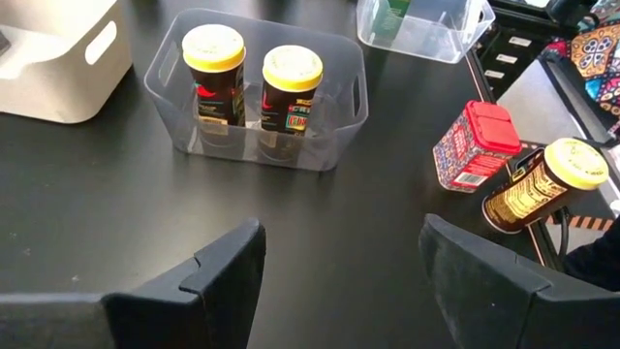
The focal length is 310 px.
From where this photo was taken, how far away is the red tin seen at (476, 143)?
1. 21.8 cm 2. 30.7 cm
2
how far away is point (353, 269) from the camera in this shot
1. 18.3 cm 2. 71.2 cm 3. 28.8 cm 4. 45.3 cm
3
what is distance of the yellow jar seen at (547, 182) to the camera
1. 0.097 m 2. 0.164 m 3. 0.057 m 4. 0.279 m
4
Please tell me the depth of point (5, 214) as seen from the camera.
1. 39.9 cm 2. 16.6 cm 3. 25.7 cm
3
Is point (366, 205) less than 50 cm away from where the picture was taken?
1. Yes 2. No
1
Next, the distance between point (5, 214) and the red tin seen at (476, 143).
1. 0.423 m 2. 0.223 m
1
